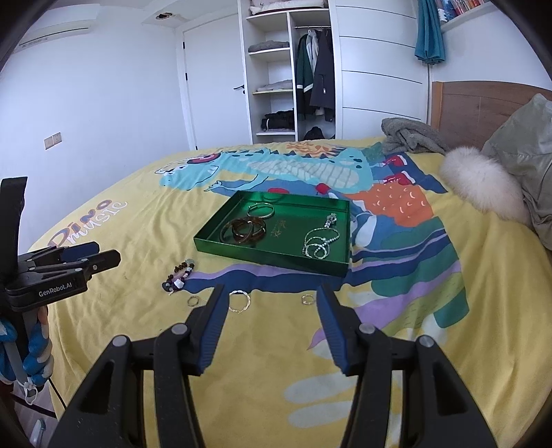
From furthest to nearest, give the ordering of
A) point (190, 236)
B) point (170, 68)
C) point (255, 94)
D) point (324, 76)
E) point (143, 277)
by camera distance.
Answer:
point (170, 68) > point (255, 94) > point (324, 76) > point (190, 236) > point (143, 277)

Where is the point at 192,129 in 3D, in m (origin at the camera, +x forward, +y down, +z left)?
(2.400, -1.227, 1.065)

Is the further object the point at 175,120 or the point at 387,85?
the point at 175,120

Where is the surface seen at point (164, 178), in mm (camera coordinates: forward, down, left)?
(839, -207, 495)

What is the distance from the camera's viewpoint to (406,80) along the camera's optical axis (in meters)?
1.065

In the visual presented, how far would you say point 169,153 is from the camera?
87.97 inches

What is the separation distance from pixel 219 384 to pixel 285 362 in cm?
9.1

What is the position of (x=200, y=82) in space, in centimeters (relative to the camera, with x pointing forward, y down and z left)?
(201.3, -171.1, 89.3)

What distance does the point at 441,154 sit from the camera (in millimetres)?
634

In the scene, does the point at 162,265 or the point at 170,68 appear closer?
the point at 162,265

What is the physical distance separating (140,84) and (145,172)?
148.7 cm

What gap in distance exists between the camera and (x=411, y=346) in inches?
2.49

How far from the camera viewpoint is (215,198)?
0.605 metres

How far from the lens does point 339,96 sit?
1321mm

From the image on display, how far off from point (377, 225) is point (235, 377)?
1.283 ft

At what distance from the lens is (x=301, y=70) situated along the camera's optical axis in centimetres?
136.1

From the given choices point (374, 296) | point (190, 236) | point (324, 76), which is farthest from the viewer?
point (324, 76)

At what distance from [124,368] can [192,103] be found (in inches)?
111.57

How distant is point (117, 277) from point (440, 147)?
1.149 meters

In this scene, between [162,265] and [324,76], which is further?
[324,76]

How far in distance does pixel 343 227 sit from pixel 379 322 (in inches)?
9.73

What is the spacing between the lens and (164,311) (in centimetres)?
30.1

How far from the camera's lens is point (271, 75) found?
5.898ft
